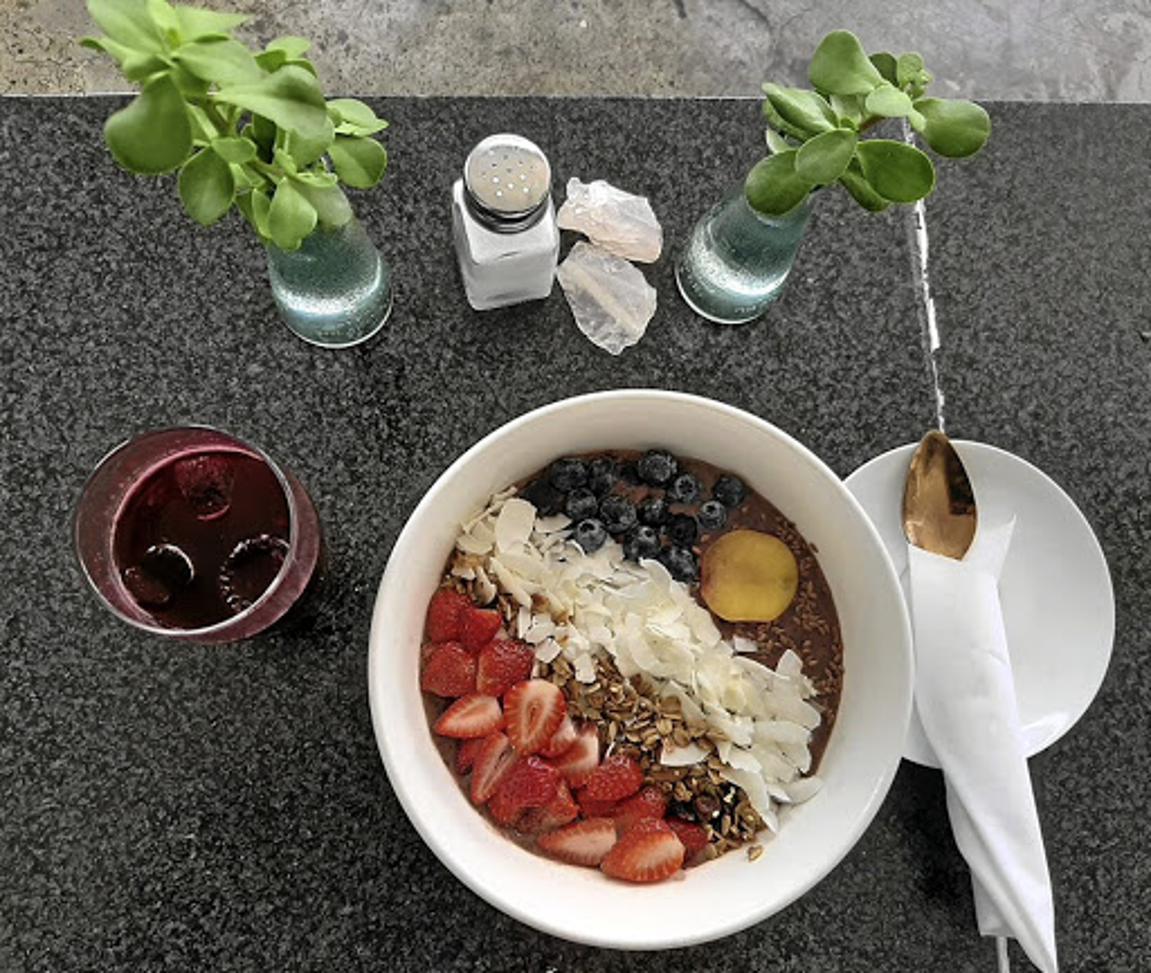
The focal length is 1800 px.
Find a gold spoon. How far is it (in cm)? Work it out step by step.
Location: (940, 524)
Opposite edges: (931, 430), (1003, 969)
Span in pixels = √((1003 - 931)² + (969 - 430)²) = 544 px
Physical span ≈ 19.0 cm
Depth = focal length × physical span / span in pixels = 1800 × 19.0 / 544 = 62.9 cm
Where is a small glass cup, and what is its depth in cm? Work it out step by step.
Location: (136, 479)
Opposite edges: (82, 493), (320, 580)
Span in pixels = √((320 - 82)² + (580 - 493)²) = 253 px
Physical span ≈ 8.2 cm
Depth = focal length × physical span / span in pixels = 1800 × 8.2 / 253 = 58.3 cm
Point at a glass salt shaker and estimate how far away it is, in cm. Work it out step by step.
Location: (504, 223)
Opposite edges: (504, 135), (504, 306)
Span in pixels = 306 - 135 = 171 px
Physical span ≈ 5.7 cm
Depth = focal length × physical span / span in pixels = 1800 × 5.7 / 171 = 60.0 cm
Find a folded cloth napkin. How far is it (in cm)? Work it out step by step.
Location: (981, 740)
Opposite edges: (940, 556), (1044, 969)
Span in pixels = √((1044 - 940)² + (969 - 556)²) = 426 px
Physical span ≈ 14.4 cm
Depth = focal length × physical span / span in pixels = 1800 × 14.4 / 426 = 60.8 cm
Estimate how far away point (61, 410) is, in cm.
63.0
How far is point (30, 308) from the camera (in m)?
0.633
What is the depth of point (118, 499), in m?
0.583
